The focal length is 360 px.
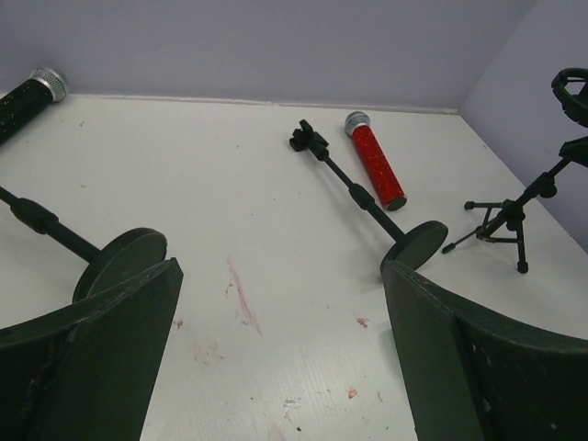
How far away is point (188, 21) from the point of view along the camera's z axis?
56.3 centimetres

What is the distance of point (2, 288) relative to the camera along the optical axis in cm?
36.7

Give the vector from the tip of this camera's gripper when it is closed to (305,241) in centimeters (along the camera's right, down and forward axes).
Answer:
(2.0, 0.5, 37.7)

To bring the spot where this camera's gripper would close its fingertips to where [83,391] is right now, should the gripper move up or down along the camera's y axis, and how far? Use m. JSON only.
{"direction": "down", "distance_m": 0.020}

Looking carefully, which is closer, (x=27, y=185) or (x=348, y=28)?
(x=27, y=185)

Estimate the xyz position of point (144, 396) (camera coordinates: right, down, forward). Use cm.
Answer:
(-4.9, 5.6, 11.6)

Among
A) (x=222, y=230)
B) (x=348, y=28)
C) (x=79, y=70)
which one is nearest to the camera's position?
(x=222, y=230)

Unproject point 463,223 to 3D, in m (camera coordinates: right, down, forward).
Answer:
(0.310, -0.002, 0.664)

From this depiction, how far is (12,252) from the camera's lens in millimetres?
393

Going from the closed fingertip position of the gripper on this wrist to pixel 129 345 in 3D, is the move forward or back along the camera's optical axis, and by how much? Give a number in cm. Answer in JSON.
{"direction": "back", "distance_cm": 4.4}

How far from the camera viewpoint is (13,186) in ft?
1.453

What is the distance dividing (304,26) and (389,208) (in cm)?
35.7

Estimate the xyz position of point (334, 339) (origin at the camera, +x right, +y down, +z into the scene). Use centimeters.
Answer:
(4.7, 14.1, 44.2)

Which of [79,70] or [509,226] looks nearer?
[79,70]

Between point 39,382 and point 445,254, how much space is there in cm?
60.6

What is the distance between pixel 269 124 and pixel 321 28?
7.72 inches

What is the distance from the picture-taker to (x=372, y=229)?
0.584 meters

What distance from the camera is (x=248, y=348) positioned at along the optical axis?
0.404 meters

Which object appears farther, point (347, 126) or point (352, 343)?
point (347, 126)

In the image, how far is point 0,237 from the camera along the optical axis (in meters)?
0.400

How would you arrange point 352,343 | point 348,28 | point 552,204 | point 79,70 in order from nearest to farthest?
1. point 352,343
2. point 79,70
3. point 348,28
4. point 552,204

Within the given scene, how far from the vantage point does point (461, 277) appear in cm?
57.4

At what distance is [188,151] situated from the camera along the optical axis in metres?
0.574

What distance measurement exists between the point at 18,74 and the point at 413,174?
2.259ft

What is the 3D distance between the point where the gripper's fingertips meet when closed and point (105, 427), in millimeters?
79

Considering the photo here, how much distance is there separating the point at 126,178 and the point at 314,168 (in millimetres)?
305

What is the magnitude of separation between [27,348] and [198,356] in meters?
0.342
